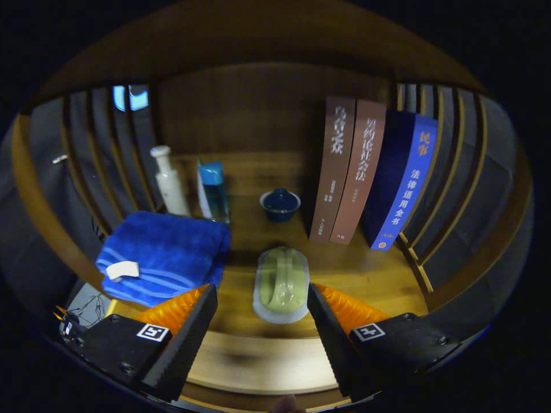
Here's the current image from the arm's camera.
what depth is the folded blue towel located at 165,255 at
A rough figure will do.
0.21 m.
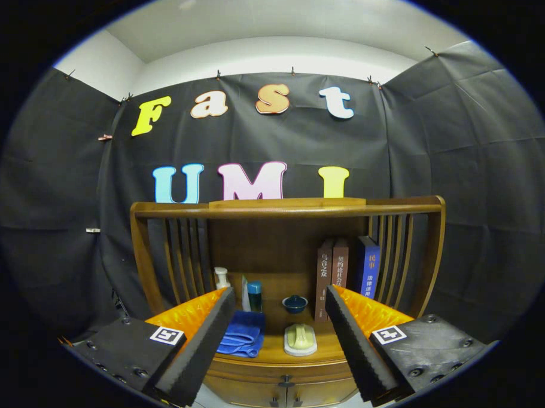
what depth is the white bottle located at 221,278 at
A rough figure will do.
0.49 m.
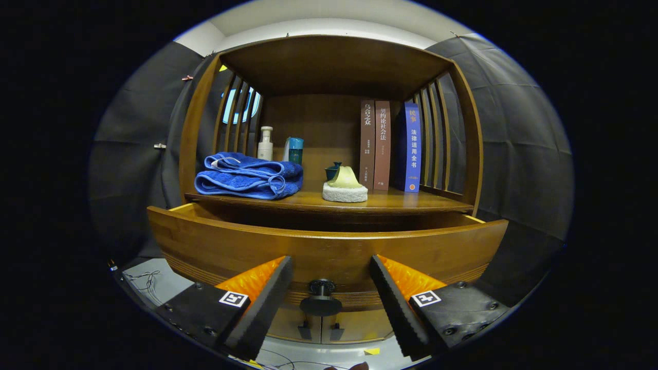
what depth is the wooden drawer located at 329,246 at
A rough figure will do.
0.14 m.
